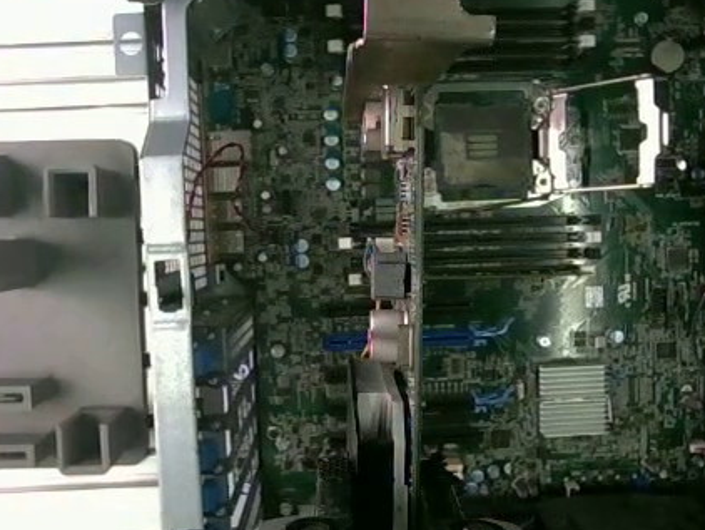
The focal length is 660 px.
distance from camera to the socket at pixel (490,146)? Approx. 40.0 cm.
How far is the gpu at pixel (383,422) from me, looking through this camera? Approx. 14.2 cm.
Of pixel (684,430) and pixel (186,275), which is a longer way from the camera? Pixel (684,430).
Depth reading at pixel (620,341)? Approx. 40.0 cm.
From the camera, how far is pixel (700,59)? Approx. 40.3 cm.
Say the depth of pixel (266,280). Approx. 40.3 cm.
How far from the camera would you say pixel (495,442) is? Approx. 41.0 cm.
